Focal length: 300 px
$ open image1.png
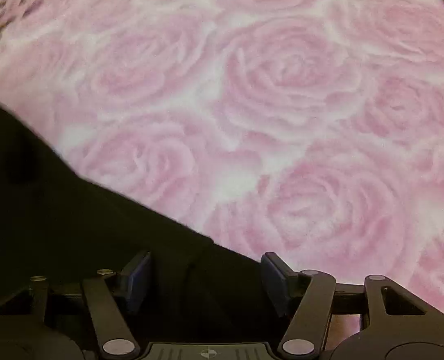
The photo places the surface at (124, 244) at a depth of 0.149 meters.
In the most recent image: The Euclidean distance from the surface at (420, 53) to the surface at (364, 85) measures 0.079 meters.
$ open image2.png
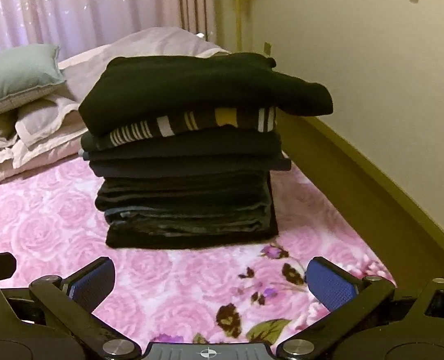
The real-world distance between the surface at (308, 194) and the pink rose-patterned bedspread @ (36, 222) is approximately 0.666 meters.
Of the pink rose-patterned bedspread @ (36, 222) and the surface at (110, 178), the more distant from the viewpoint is the pink rose-patterned bedspread @ (36, 222).
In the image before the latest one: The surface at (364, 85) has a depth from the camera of 0.196 meters.
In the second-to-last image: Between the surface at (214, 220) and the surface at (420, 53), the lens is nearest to the surface at (214, 220).
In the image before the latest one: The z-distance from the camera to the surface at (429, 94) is 0.185 meters.
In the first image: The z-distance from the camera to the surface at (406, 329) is 0.057 meters.
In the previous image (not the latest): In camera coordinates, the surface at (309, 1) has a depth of 0.247 meters.
